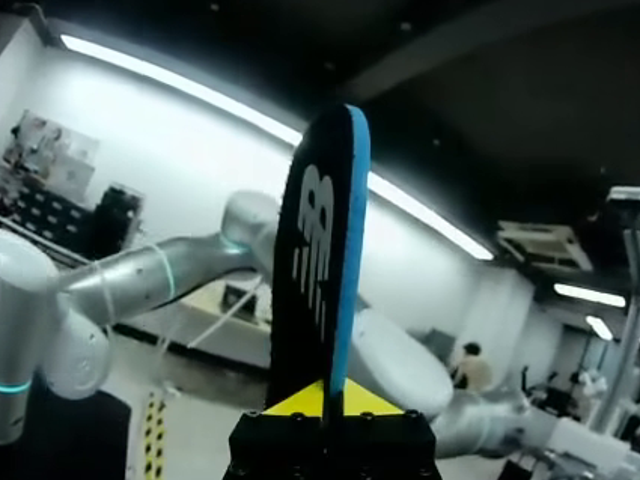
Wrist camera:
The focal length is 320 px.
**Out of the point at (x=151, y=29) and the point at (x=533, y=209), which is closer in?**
The point at (x=151, y=29).

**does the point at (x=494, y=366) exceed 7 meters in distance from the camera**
Nope.

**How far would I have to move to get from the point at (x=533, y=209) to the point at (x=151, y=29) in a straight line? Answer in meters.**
About 4.37 meters.

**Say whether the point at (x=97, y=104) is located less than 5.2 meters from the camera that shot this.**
Yep.

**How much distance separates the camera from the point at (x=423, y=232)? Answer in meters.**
About 4.02 meters.

